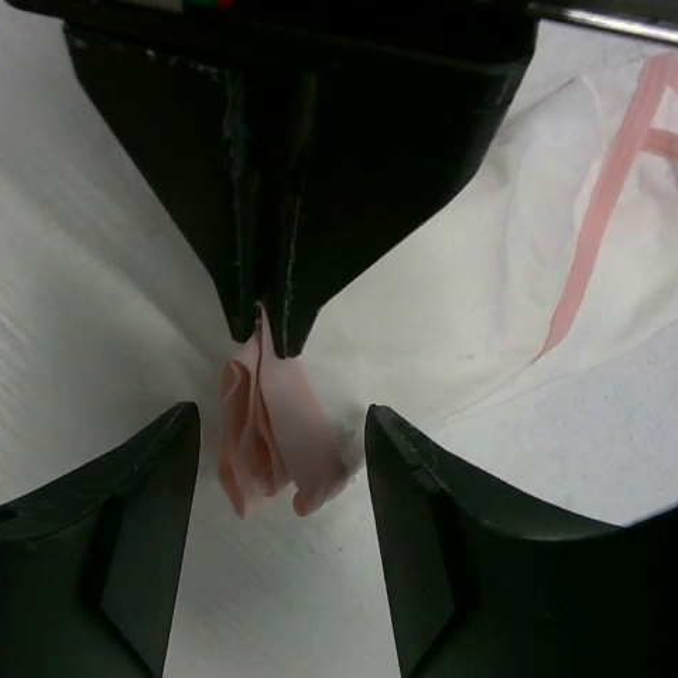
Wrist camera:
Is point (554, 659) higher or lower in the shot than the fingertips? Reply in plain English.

Point (554, 659) is lower in the shot.

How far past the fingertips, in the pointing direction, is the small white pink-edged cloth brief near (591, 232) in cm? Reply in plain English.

About 8.5 cm, forward only.

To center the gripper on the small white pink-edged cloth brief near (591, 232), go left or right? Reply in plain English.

Should be right.

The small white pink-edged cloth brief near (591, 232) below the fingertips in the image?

No.

